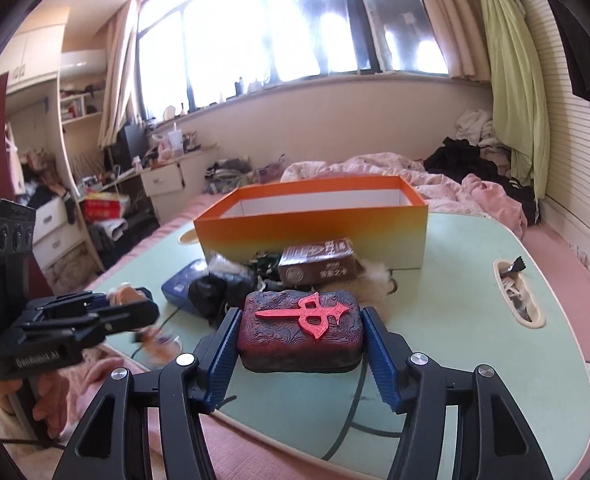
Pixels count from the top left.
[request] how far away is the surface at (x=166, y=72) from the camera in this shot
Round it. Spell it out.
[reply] one hundred twenty-one centimetres
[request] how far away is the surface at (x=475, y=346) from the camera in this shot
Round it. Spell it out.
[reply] twelve centimetres
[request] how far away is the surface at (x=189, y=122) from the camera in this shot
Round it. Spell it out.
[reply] one hundred thirty-two centimetres
